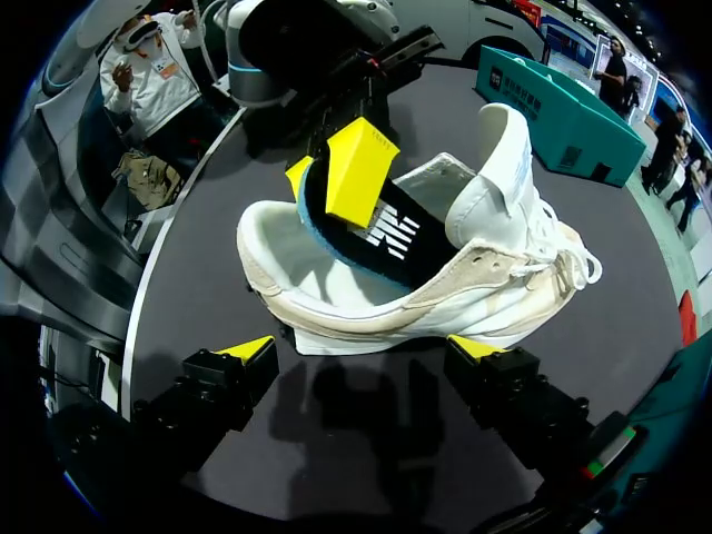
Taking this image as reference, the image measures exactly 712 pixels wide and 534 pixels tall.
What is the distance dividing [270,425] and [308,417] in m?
0.04

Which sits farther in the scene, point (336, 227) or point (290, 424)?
point (290, 424)

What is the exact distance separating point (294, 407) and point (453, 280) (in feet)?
0.52

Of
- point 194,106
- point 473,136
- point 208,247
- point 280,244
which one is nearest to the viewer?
point 280,244

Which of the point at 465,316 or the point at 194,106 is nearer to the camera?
the point at 465,316

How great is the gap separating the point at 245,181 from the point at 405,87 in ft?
1.44

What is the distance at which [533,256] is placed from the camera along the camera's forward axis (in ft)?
0.33

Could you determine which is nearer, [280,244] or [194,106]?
[280,244]

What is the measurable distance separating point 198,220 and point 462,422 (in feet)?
1.29

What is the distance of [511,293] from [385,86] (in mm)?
145

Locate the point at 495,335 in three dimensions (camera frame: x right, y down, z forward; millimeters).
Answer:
(94, 56, 139)

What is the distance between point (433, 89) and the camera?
453 millimetres

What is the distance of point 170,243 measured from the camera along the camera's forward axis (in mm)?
269

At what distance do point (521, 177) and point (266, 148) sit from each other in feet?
1.30

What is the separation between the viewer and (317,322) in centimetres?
11.6

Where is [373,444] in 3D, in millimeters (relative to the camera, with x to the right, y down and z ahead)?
(9, 145, 139)

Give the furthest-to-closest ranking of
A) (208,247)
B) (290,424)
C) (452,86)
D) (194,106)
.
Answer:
(194,106), (452,86), (208,247), (290,424)

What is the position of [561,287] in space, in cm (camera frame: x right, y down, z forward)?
(15.5, 2.5, 13.3)

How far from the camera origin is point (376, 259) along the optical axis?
0.11m

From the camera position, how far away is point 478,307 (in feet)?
0.40

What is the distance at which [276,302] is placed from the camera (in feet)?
0.37

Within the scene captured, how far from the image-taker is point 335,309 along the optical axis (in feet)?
0.38

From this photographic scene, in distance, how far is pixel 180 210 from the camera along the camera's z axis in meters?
0.31
